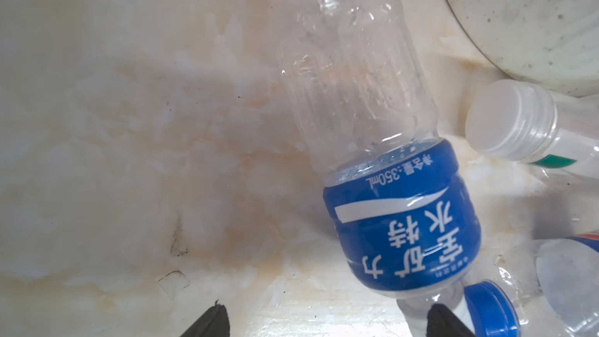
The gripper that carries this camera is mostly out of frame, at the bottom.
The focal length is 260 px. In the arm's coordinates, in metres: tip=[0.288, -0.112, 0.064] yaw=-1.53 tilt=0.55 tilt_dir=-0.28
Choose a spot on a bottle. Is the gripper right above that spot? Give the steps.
Bottle: at (589, 295)
Spot straight below the gripper: (304, 275)
Gap right in the image ≈ 0.137 m
Gap up in the image ≈ -0.006 m
Image right, in the arm's axes = (cos(yaw), sin(yaw)) = (cos(-1.53), sin(-1.53)) = (0.041, -0.999)
Image up, in the arm's axes = (-sin(yaw), cos(yaw)) = (0.999, 0.041)
Move = gap right × image right + gap up × image up = 0.137 × (0.041, -0.999) + (-0.006) × (0.999, 0.041) = (0.000, -0.137) m
Goal = tip + move = (0.288, -0.112) + (0.000, -0.137) = (0.288, -0.249) m
Distance to move = √(0.000² + (-0.137)²) = 0.137 m
Lined up (within 0.02 m)? 0.137 ≥ 0.02, so no
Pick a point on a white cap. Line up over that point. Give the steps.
White cap: at (512, 117)
Spot straight below the gripper: (304, 275)
Gap right in the image ≈ 0.101 m
Gap up in the image ≈ 0.079 m
Image right, in the arm's axes = (cos(yaw), sin(yaw)) = (cos(-1.53), sin(-1.53)) = (0.041, -0.999)
Image up, in the arm's axes = (-sin(yaw), cos(yaw)) = (0.999, 0.041)
Move = gap right × image right + gap up × image up = 0.101 × (0.041, -0.999) + 0.079 × (0.999, 0.041) = (0.083, -0.098) m
Goal = tip + move = (0.288, -0.112) + (0.083, -0.098) = (0.371, -0.210) m
Distance to move = √(0.083² + (-0.098)²) = 0.128 m
Lined up to begin with (within 0.02 m)? 0.128 ≥ 0.02, so no
